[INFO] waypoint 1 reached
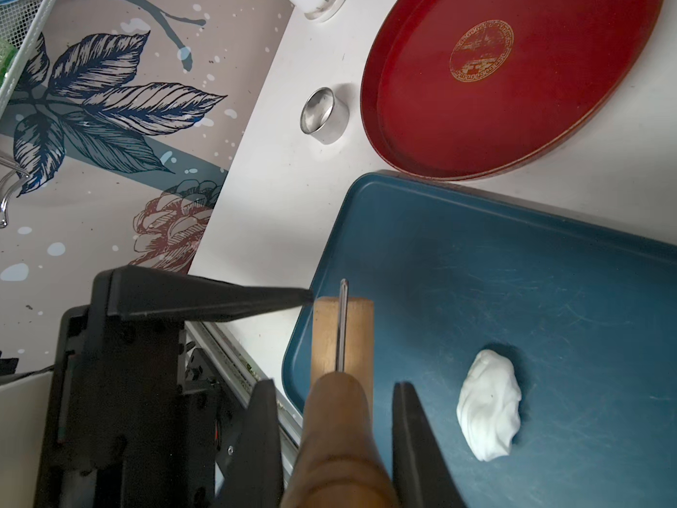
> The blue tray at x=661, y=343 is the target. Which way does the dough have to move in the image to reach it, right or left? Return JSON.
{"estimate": "right"}
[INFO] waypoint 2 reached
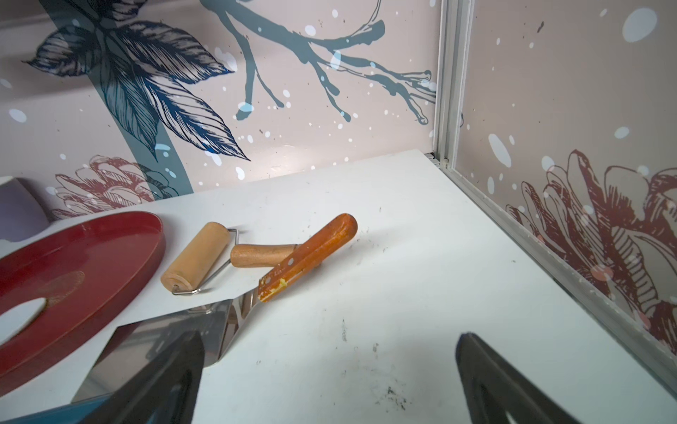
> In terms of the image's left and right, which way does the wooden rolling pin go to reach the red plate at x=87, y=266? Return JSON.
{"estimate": "left"}
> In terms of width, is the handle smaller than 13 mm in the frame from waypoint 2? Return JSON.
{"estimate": false}
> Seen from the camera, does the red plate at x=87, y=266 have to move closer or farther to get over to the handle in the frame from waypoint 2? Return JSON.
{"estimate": "closer"}
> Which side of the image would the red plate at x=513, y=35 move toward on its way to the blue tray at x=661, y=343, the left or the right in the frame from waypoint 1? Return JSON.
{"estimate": "right"}
